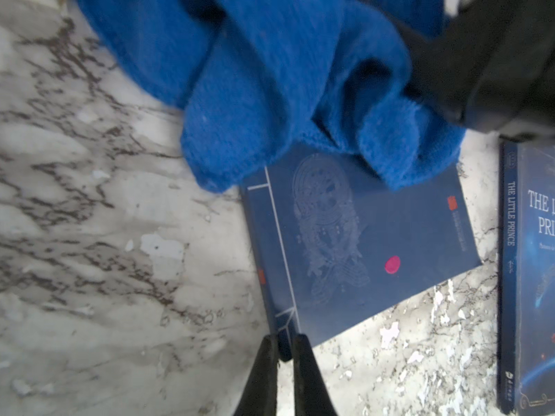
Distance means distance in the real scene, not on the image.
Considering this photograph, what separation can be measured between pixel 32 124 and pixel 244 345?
0.100 meters

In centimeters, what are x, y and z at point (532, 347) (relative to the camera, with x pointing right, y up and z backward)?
(19.9, -10.2, -17.9)

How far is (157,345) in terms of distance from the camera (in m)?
0.082

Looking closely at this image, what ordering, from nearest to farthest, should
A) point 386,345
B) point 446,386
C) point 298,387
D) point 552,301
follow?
point 298,387 → point 386,345 → point 446,386 → point 552,301

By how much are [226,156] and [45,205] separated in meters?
0.056

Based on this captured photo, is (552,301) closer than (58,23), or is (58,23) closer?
(58,23)

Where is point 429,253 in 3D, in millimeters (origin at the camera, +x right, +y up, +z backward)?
(93, -26, -141)

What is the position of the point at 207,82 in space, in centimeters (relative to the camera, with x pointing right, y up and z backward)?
(-2.1, 3.6, -7.2)

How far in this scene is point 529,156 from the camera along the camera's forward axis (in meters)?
0.186

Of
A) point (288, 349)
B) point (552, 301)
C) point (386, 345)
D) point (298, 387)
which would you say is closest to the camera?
point (298, 387)

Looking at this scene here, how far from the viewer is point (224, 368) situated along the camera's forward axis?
91 millimetres

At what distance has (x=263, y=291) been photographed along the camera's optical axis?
9.9cm

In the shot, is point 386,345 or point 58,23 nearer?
point 58,23

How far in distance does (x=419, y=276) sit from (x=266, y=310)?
9.6cm

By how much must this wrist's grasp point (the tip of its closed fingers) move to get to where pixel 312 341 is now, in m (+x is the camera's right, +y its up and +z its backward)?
(0.015, -0.005, -0.010)

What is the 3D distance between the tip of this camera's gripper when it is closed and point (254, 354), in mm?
12

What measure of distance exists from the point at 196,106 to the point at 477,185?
20.4cm

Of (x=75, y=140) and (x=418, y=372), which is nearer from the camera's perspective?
(x=75, y=140)

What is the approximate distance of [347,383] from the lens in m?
0.117

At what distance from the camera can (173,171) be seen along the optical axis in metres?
0.088

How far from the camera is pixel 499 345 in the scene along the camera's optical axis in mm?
181

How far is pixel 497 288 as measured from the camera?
0.182m

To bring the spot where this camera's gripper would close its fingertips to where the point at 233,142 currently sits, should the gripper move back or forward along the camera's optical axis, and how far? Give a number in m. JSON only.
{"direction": "back", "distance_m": 0.018}

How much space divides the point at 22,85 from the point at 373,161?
0.403 feet

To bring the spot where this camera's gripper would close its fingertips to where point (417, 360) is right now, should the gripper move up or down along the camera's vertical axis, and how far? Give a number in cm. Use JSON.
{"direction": "down", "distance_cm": 3.5}

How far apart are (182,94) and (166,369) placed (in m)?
0.091

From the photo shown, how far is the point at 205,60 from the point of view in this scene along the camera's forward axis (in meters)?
0.077
